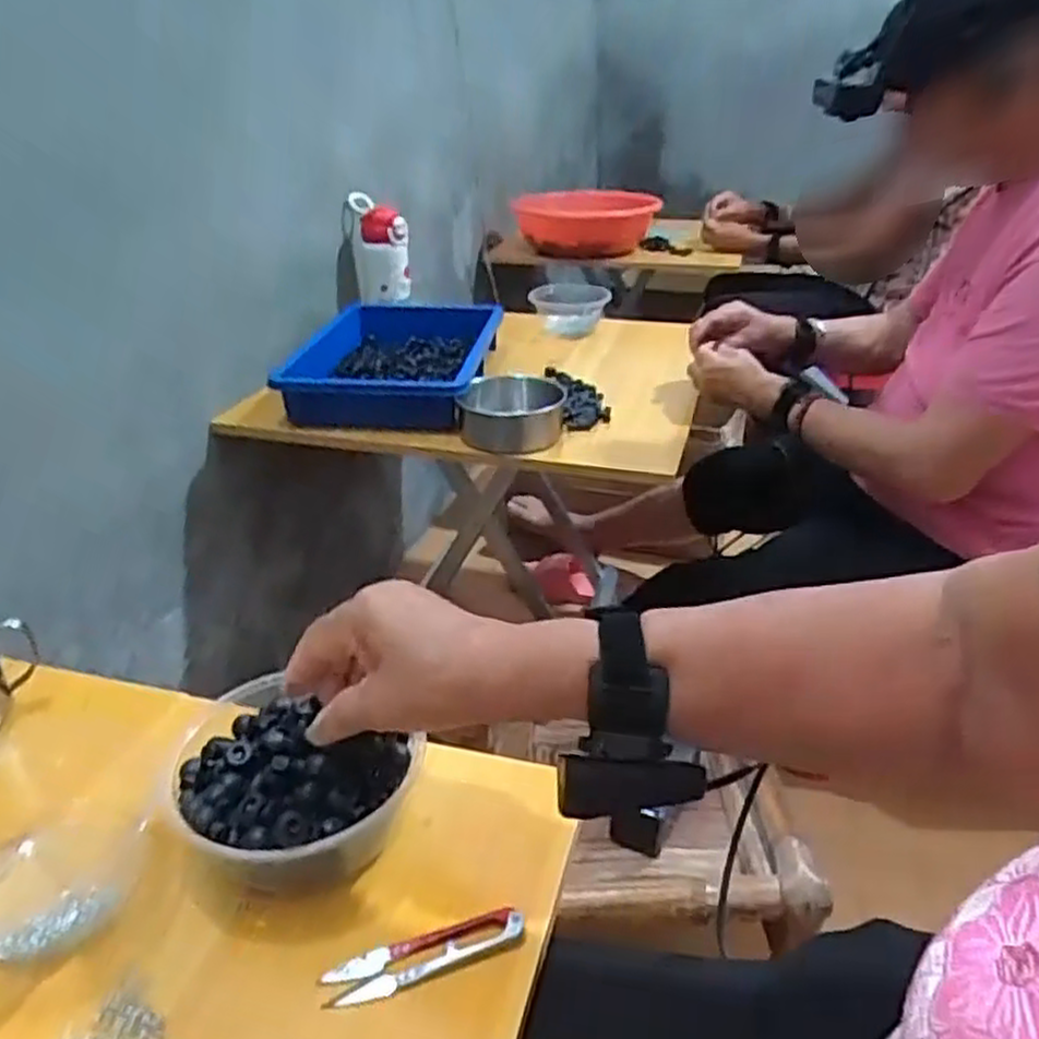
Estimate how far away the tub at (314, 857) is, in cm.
47.5
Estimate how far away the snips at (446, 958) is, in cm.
42.1
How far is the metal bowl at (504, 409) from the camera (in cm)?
100.7
